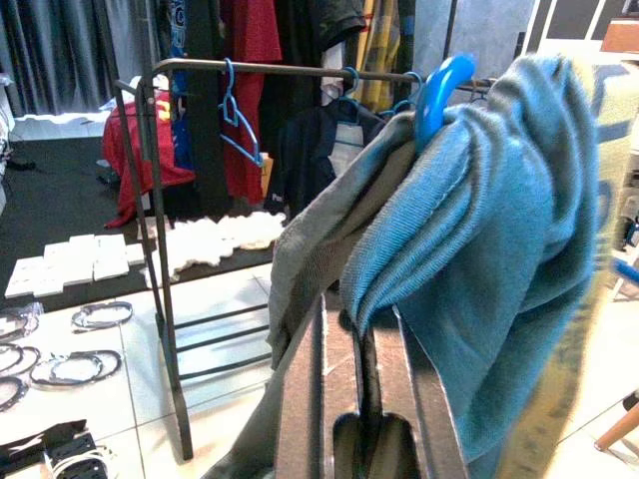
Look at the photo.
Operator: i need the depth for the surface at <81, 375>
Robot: Around 1.079 metres
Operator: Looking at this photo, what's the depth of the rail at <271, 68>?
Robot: Around 0.826 metres
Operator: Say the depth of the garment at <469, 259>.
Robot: Around 0.104 metres
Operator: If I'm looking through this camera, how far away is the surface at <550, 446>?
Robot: Around 0.161 metres
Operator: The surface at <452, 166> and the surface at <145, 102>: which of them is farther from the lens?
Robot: The surface at <145, 102>
